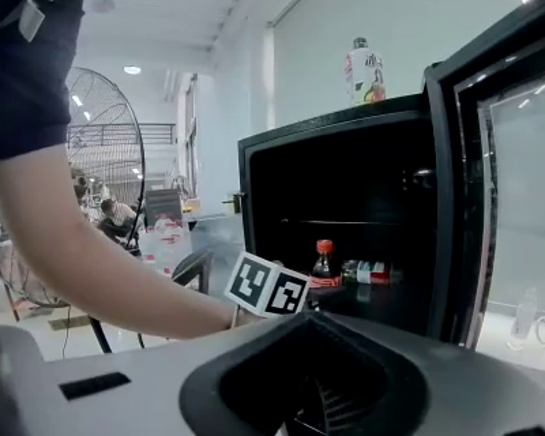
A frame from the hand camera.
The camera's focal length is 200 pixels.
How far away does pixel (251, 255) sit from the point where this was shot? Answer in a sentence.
Pixel (251, 255) sits about 0.26 m away.
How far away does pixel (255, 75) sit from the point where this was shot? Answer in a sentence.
Pixel (255, 75) sits about 1.73 m away.
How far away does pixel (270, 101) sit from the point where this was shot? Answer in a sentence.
Pixel (270, 101) sits about 1.81 m away.
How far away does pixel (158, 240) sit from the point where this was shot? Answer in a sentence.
Pixel (158, 240) sits about 2.16 m away.
